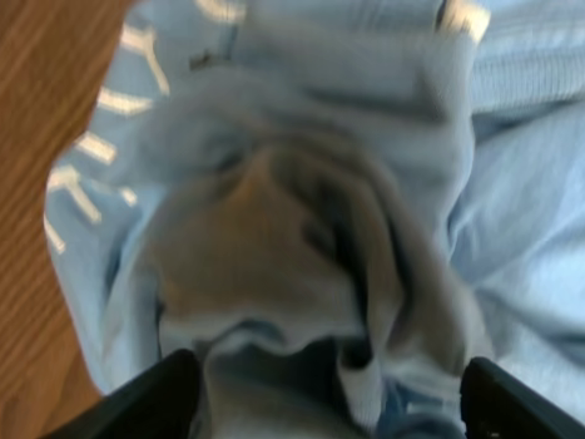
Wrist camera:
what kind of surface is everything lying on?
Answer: it's lying on a brown surface that looks like wood.
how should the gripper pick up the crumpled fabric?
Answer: pinch a raised fold gently
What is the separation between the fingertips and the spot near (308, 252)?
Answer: 2.8cm
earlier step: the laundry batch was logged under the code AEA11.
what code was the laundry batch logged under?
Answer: the laundry batch was logged under AEA11.
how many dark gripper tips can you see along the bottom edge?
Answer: there are two dark gripper tips.
